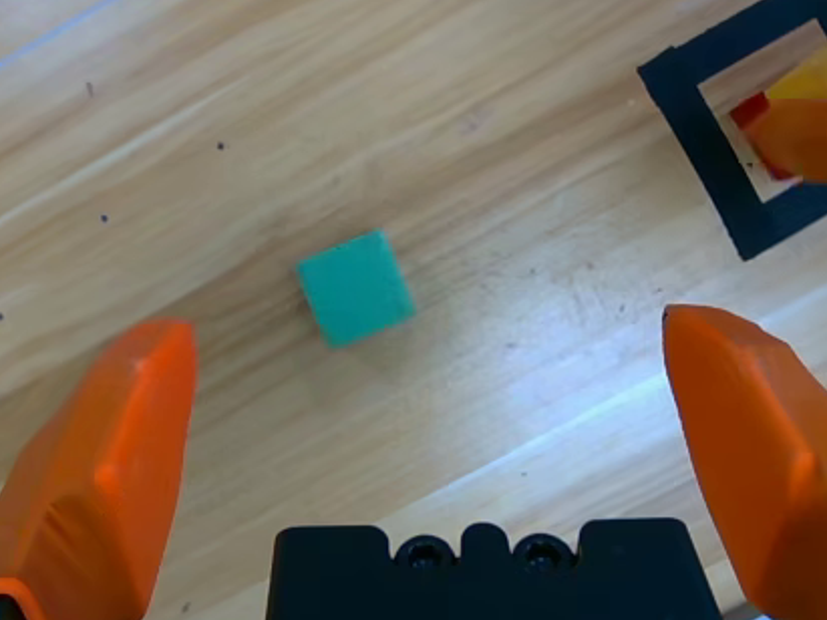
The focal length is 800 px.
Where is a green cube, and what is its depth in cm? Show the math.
Position in the image: (355, 286)
Opposite edges: (338, 247), (373, 332)
Size in pixels = sqrt((373 - 338)^2 + (332 - 247)^2) = 92 px
Real size ≈ 3.9 cm
Distance from the camera = focal length * real size / size in pixels = 800 * 3.9 / 92 = 33.9 cm
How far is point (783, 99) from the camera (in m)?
0.32
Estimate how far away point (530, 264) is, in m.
0.37
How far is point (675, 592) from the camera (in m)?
0.07
